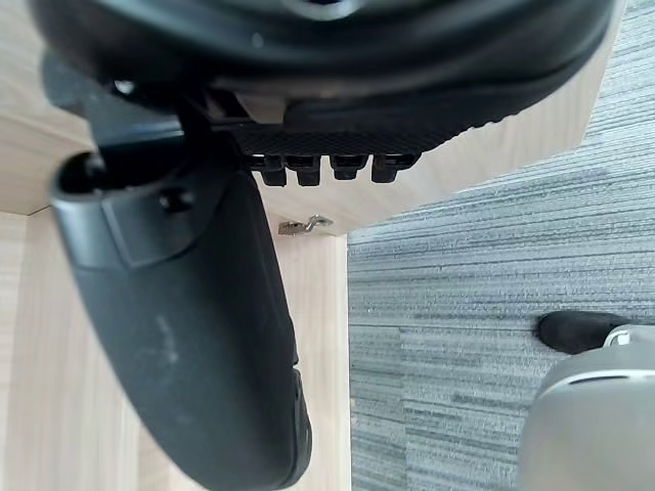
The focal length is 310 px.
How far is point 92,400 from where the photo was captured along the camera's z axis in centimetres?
27.2

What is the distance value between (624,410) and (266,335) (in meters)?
0.23

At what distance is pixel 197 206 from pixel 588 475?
25.1 centimetres

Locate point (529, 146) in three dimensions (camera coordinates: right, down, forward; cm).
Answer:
(28.0, -14.5, 43.8)

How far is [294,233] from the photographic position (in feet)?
2.00

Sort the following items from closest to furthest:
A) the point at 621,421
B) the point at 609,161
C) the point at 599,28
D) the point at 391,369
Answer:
the point at 599,28 → the point at 621,421 → the point at 609,161 → the point at 391,369

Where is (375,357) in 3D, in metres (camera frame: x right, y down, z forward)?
(0.089, 0.231, 0.652)

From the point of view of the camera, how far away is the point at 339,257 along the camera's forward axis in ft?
2.25

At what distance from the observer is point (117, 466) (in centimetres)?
26.1

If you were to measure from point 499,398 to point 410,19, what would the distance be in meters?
0.63

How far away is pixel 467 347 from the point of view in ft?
1.85

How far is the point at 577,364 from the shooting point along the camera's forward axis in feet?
0.78

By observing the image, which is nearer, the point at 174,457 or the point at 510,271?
the point at 174,457

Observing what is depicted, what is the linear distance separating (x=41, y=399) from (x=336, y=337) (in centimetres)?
46.3

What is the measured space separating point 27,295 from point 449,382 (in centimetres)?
66.3

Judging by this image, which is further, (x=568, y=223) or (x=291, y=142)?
(x=568, y=223)

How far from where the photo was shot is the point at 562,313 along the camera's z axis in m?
0.50

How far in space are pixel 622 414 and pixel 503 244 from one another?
41.8cm

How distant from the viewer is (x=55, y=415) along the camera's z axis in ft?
1.00

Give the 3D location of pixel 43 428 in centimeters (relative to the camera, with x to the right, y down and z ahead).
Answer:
(-30.8, 19.2, 31.9)

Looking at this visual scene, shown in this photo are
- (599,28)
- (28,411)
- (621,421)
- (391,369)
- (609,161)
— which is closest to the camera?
(599,28)

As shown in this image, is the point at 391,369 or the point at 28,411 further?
the point at 391,369

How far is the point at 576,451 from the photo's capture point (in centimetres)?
18.0
